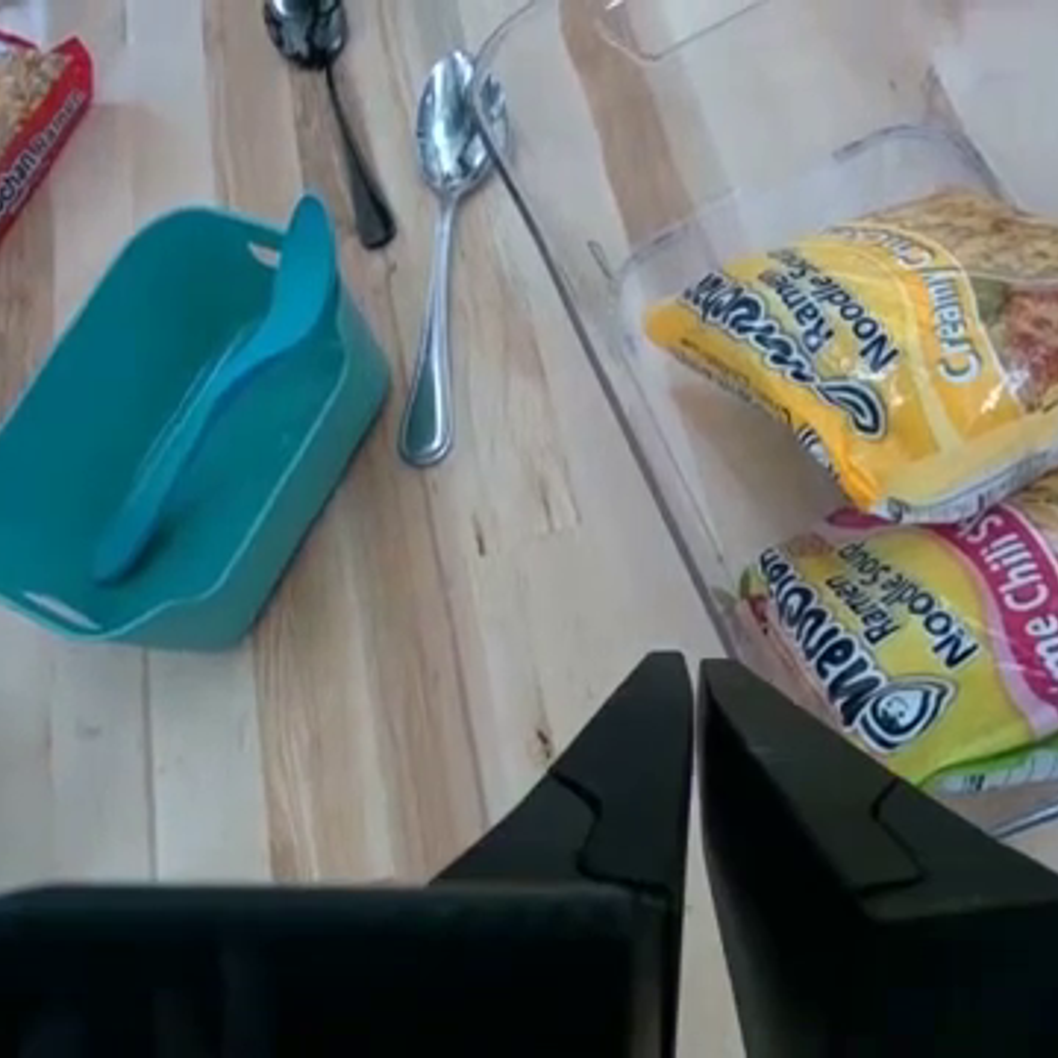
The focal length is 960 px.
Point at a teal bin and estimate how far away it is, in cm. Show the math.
Location: (183, 292)
Edges: (61, 340), (318, 512)
Size in the image = √((318 - 61)² + (512 - 340)²) = 309 px
Real size ≈ 11.4 cm
Distance from the camera = focal length × real size / size in the image = 960 × 11.4 / 309 = 35.4 cm
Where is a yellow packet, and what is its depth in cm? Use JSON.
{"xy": [947, 336], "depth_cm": 23.6}
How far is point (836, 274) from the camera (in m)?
0.261
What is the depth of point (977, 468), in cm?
22.4
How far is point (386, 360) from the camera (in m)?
0.375
